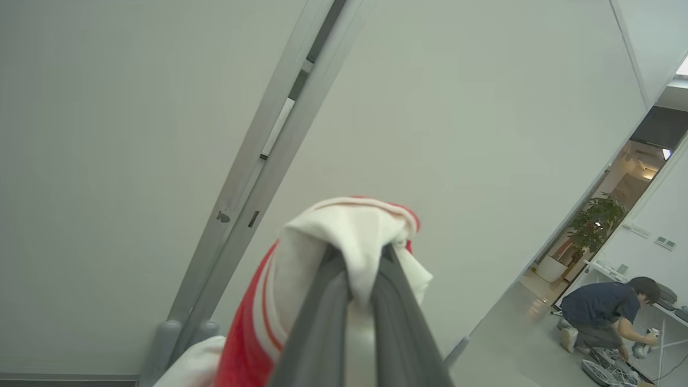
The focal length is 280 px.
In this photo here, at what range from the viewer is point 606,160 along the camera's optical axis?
0.895 metres

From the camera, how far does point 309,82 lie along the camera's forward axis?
0.440 meters

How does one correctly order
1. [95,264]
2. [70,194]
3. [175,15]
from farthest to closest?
[95,264] → [70,194] → [175,15]

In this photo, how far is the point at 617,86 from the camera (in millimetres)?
746

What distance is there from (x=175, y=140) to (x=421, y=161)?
452 mm

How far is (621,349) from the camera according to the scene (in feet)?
7.572

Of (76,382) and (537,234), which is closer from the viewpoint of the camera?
(76,382)

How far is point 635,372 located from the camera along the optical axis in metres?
2.166

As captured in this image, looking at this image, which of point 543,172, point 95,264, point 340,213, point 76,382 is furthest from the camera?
point 543,172

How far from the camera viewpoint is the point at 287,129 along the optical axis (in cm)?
46.1

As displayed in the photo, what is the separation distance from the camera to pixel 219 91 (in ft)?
1.300

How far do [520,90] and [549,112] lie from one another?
144mm

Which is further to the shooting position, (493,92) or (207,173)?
(493,92)

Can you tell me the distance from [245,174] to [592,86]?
89.7 centimetres

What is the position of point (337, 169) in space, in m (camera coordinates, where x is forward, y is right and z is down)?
(0.525, -0.011, -0.046)

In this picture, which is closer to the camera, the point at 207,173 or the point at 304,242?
the point at 304,242

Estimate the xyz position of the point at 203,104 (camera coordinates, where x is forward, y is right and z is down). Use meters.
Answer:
(0.396, -0.200, -0.127)

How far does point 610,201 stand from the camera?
302.3 cm

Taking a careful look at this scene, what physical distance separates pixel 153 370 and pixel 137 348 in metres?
0.058

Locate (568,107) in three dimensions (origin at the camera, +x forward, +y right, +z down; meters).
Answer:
(0.701, 0.593, -0.227)

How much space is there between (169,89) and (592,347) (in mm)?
3537

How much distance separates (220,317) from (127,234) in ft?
0.821

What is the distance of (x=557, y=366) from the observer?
1870 millimetres
